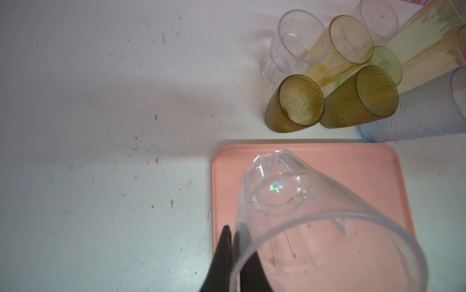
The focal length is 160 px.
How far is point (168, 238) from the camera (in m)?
0.229
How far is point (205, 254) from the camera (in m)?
0.235
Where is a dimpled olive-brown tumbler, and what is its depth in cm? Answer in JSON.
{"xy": [356, 104], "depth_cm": 24.0}
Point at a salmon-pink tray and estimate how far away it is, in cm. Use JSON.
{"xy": [363, 165], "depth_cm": 32.1}
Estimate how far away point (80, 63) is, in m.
0.248
